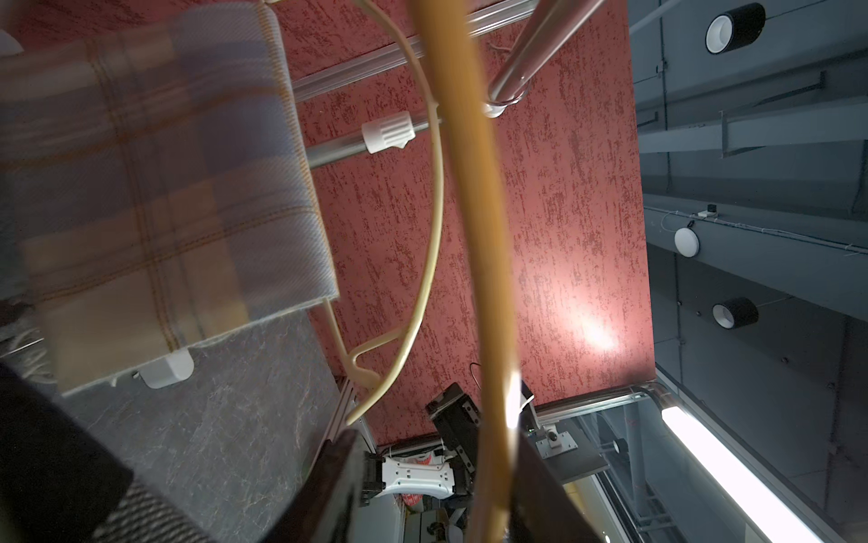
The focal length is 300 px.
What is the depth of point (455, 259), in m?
0.842
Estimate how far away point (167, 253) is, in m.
0.224
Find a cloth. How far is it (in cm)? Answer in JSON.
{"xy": [170, 232], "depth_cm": 22.7}
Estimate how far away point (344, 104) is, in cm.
73.4
